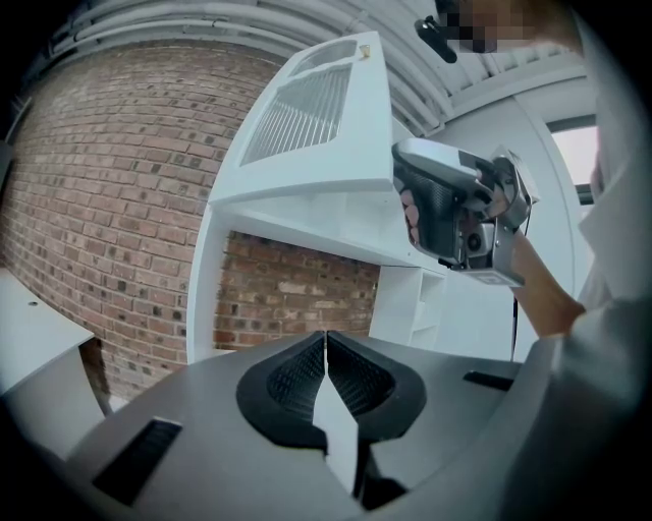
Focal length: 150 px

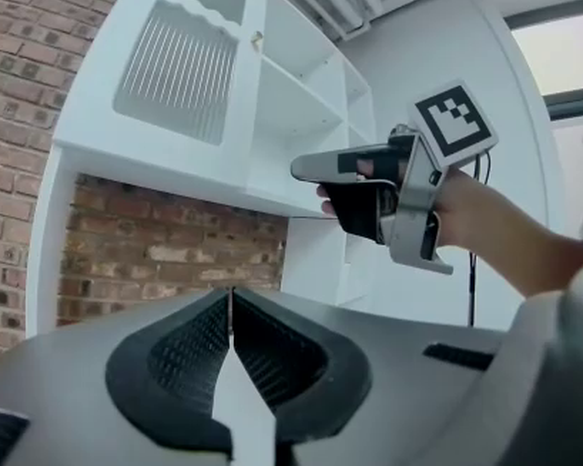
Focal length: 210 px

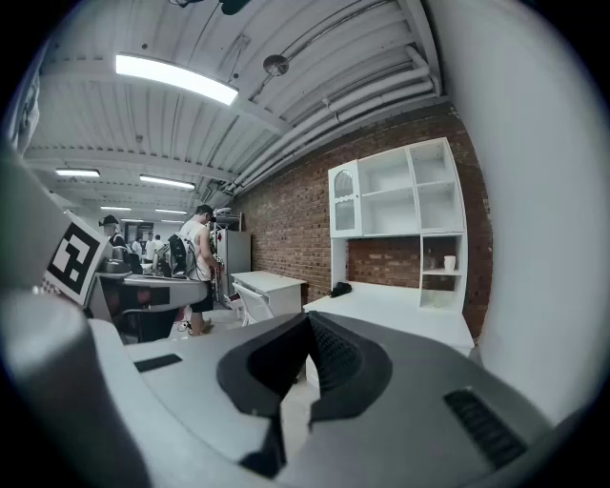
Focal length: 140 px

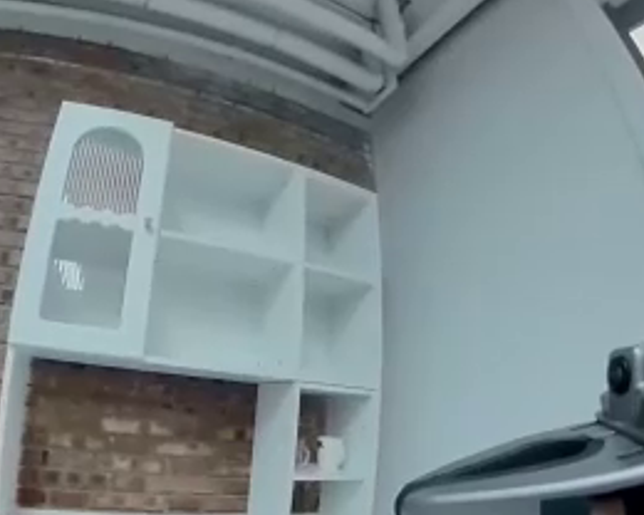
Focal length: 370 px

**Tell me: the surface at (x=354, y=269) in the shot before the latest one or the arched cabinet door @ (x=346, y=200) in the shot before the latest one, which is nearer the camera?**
The arched cabinet door @ (x=346, y=200) in the shot before the latest one.

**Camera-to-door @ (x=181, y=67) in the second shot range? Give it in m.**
0.241m.

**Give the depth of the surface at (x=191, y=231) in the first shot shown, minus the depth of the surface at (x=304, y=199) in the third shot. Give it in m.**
-1.478m.

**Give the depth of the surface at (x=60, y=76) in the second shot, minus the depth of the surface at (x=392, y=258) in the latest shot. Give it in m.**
-1.471m.

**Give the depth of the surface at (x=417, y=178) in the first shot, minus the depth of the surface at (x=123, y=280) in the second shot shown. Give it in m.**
-0.339m.

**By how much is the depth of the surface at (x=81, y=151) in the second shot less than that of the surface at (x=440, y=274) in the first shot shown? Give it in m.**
0.476m.

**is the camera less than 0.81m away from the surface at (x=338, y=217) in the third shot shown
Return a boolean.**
False

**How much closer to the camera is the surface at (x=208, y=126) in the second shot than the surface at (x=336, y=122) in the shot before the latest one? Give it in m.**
0.991m.

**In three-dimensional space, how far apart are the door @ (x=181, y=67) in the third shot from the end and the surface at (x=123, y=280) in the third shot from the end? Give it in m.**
0.541m.

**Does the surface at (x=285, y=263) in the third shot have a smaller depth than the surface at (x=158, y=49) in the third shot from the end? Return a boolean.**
False

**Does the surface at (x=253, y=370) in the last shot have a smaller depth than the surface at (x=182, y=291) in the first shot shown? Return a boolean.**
False

